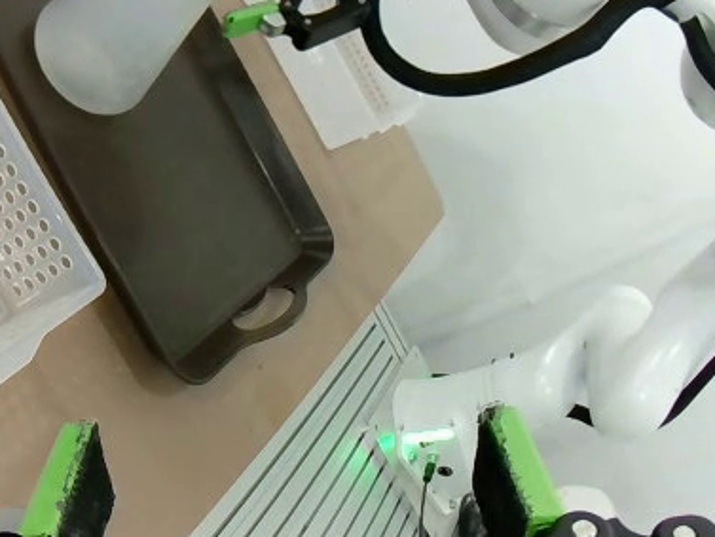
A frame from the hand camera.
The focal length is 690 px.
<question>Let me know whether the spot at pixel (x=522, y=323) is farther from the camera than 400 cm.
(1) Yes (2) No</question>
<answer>2</answer>
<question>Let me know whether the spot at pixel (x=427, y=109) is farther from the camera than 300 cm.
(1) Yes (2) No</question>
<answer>2</answer>
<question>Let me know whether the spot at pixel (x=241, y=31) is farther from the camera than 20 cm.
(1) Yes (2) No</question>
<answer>1</answer>
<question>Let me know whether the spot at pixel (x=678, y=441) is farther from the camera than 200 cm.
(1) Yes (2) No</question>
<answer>2</answer>
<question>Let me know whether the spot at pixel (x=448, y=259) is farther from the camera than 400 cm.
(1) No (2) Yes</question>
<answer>1</answer>
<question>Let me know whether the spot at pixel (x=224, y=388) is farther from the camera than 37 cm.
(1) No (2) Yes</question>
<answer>2</answer>
